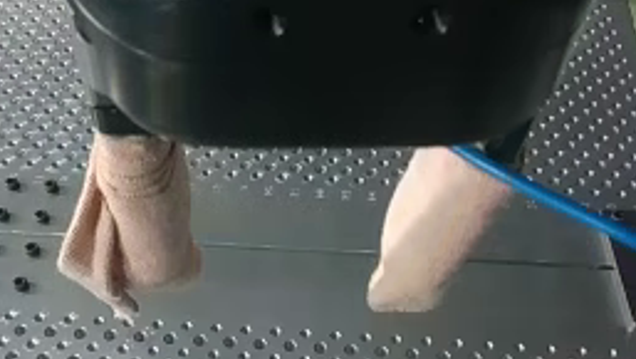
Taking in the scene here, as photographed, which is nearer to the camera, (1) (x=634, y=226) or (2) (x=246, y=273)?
(2) (x=246, y=273)

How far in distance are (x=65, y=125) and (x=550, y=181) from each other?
0.391m

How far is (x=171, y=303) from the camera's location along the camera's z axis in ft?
1.651

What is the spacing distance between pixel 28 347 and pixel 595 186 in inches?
17.12

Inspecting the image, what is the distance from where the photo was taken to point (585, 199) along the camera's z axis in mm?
597

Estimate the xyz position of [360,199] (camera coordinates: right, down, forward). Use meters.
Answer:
(0.032, 0.015, 0.580)

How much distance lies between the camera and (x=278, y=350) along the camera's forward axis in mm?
487

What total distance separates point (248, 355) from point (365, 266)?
0.109 meters

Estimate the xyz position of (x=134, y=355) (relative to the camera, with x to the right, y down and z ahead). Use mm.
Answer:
(-118, 114, 475)

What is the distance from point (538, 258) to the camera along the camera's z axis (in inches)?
21.82

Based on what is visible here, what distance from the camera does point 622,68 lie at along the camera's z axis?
70.4 cm

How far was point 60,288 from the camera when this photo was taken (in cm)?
50.3

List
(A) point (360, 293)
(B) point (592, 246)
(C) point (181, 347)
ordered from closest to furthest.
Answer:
(C) point (181, 347) < (A) point (360, 293) < (B) point (592, 246)

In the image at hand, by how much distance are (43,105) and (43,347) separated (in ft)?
0.768

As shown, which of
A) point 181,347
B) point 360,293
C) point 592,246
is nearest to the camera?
point 181,347

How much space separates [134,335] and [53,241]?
101mm

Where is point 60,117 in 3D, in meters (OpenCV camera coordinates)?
(-0.214, -0.052, 0.614)

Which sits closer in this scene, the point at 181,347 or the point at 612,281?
the point at 181,347

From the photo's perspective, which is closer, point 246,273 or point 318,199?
point 246,273

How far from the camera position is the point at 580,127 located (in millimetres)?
649

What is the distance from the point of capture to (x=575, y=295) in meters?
0.536

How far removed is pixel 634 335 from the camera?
518 millimetres

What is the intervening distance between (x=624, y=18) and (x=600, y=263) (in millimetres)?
303
